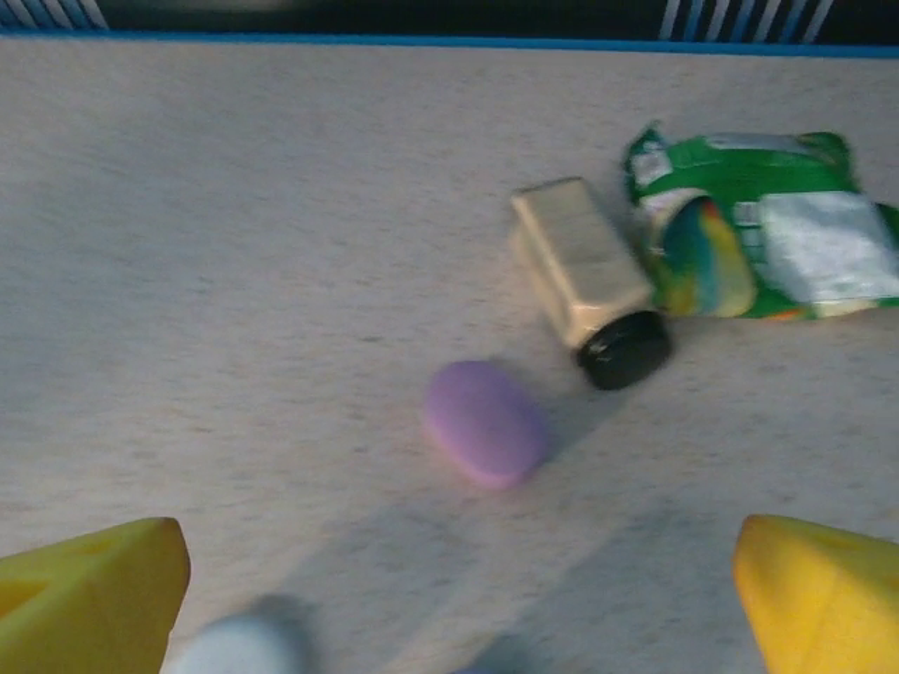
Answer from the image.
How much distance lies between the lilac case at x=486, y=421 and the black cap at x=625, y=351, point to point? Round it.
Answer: 3 inches
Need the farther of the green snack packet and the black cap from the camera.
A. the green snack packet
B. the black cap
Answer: A
